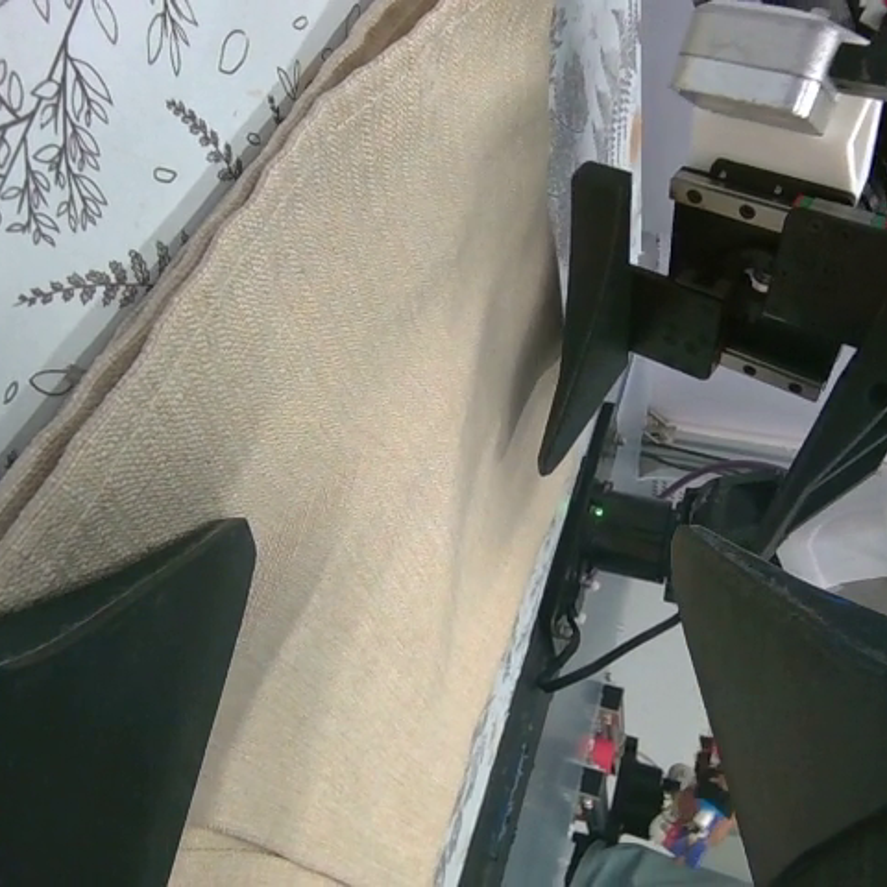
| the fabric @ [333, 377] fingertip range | 6cm. |
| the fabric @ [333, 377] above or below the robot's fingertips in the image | Above. |
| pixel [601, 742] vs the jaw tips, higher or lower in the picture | Lower. |
